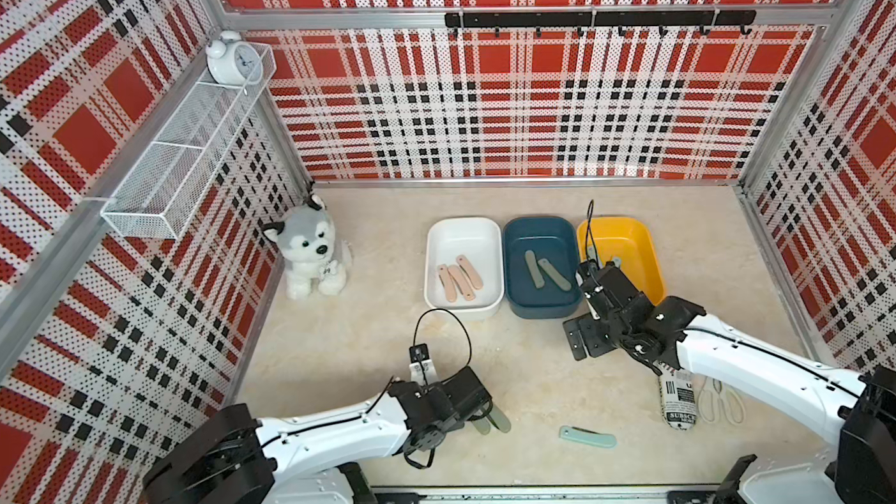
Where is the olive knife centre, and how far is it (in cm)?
(531, 257), 107.6 cm
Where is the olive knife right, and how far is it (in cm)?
(564, 283), 103.2 cm
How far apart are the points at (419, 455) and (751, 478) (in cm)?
52.6
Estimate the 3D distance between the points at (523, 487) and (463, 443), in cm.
12.5
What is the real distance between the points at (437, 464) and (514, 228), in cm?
50.2
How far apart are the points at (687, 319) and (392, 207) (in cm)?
82.8
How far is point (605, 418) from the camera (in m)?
0.854
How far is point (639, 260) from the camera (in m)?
1.085
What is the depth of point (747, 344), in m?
0.524
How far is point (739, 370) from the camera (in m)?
0.512
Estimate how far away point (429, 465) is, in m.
0.703
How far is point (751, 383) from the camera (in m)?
0.508
